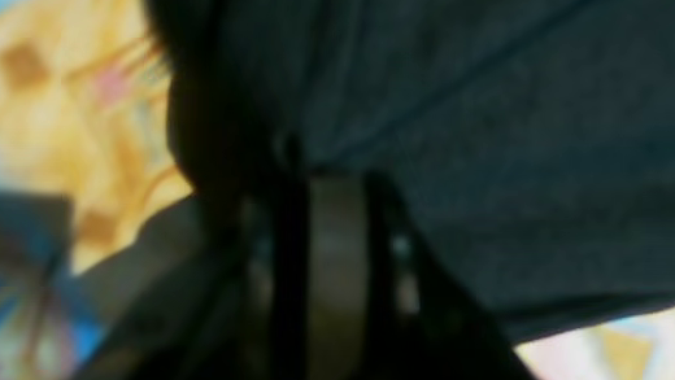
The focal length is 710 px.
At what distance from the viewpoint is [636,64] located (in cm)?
14.3

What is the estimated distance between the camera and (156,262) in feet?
0.447

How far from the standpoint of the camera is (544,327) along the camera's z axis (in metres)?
0.147

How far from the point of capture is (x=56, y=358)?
0.435 feet

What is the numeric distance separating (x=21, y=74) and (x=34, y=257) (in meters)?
0.034

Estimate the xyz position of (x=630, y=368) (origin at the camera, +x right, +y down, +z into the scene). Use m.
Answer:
(0.069, 0.043, 0.164)

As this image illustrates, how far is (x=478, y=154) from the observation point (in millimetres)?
138

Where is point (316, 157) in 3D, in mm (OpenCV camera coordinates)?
(-4, -5, 128)

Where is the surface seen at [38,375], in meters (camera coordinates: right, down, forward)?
(-0.058, 0.036, 0.132)

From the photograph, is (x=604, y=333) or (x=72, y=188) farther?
(x=604, y=333)

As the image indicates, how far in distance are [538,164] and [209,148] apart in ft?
0.210

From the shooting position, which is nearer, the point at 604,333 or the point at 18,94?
the point at 18,94

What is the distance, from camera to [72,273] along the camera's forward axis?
0.436ft

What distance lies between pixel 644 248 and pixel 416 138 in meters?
0.057

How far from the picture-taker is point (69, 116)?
13.1cm

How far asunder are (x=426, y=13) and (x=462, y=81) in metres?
0.014

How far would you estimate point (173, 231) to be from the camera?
136 mm

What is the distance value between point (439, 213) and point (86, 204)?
67mm

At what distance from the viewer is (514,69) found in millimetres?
137

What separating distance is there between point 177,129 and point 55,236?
0.101 feet
